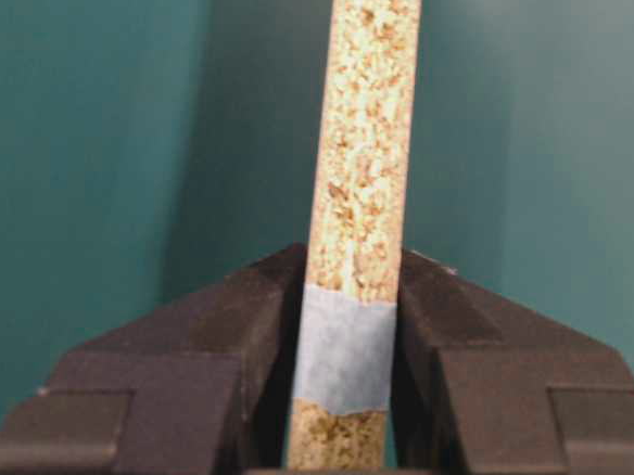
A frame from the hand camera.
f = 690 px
(1) Estimate depth: pixel (501, 433). Answer in inches. Number only.
Solution: 2.7
(2) How far from the camera would you say pixel (165, 15) is (inches)? Number only.
Solution: 7.5
(3) What's the distance between pixel (271, 264) and pixel (58, 379) (inches)? Number only.
Solution: 2.1
(4) what is distance between pixel (165, 15) and pixel (516, 429)
Answer in inches. Number only.
Solution: 6.3
(5) camera to pixel (271, 264) distance pls
Answer in inches. Number only.
Solution: 4.9
(6) How far off is pixel (501, 433) from pixel (279, 158) (inches)? Number only.
Solution: 4.7
(7) Please identify which of pixel (516, 429) and pixel (279, 158) is nearest the camera.
Solution: pixel (516, 429)
(8) Give the depth of pixel (167, 397) relative to the camera. Answer in inches. Number only.
Solution: 2.9
